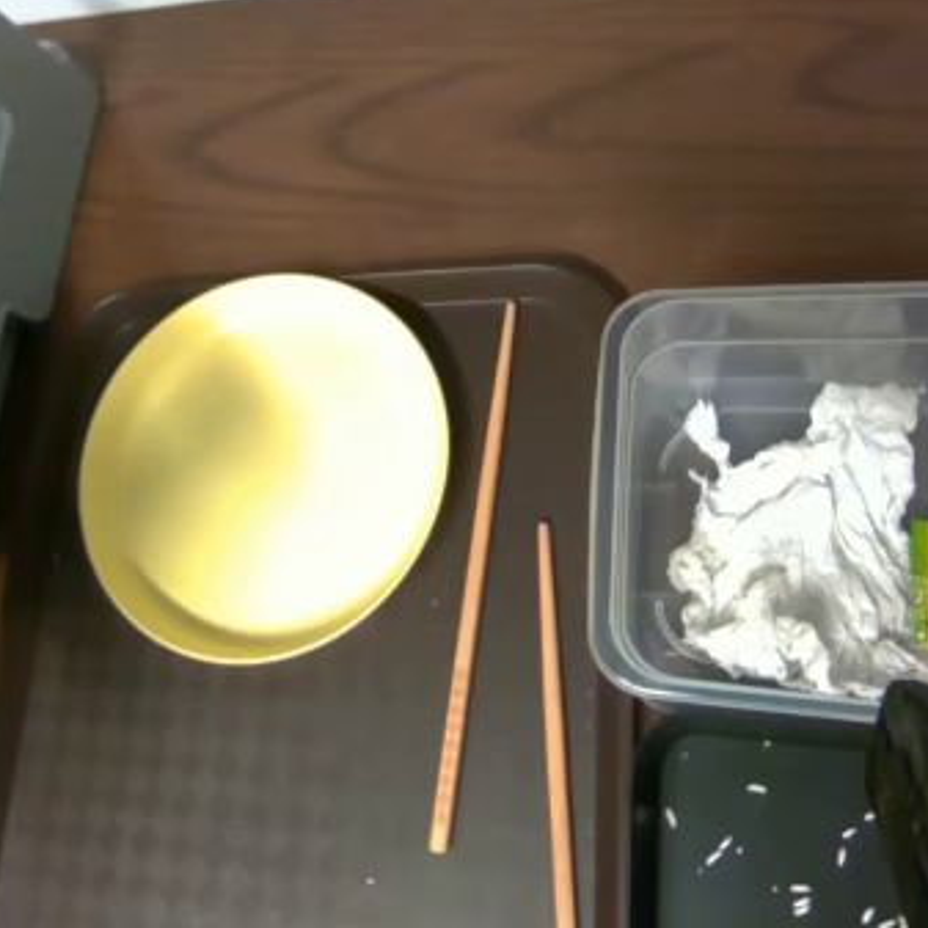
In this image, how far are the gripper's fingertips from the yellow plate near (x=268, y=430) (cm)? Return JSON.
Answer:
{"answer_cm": 35.1}
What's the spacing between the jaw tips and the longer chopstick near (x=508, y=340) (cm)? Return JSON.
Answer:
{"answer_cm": 33.1}
